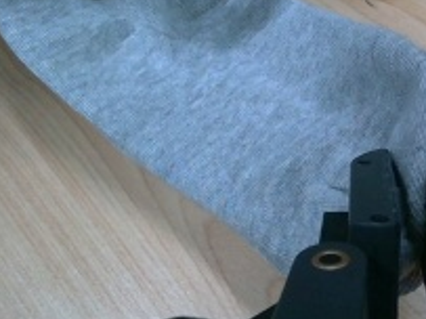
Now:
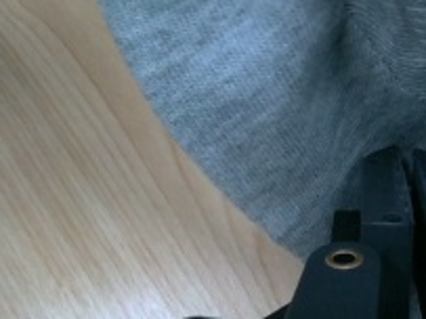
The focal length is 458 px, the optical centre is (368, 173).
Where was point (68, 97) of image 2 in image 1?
[60, 141]
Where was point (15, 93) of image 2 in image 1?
[19, 142]
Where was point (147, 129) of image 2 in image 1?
[122, 158]
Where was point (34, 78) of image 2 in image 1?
[33, 130]
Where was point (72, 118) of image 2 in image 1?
[63, 156]
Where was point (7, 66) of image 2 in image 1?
[12, 122]
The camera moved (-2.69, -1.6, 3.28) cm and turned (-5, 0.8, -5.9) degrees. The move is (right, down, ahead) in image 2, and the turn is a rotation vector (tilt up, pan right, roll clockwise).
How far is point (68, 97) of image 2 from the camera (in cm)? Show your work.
Same point in image 1: (60, 141)
Lens distortion: small
Without the rotation = (60, 141) rotated by (5, -0.8, 5.9) degrees = (54, 67)
Shift in y = 67 − 97 = -30 px
Pixels from centre = 67 − 173 = -106 px
Depth = (focal length × move down − pixels from centre × move ahead) / shift = (458 × (-1.6) − (-106) × 3.28) / (-30) = (-732.8 − (-347.68)) / (-30) = -385.12 / (-30) = 12.8 cm
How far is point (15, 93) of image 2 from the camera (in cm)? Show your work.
Same point in image 1: (19, 142)
Lens distortion: small
Without the rotation = (19, 142) rotated by (5, -0.8, 5.9) degrees = (11, 64)
Shift in y = 64 − 93 = -29 px
Pixels from centre = 64 − 173 = -109 px
Depth = (focal length × move down − pixels from centre × move ahead) / shift = (458 × (-1.6) − (-109) × 3.28) / (-29) = (-732.8 − (-357.52)) / (-29) = -375.28 / (-29) = 12.9 cm
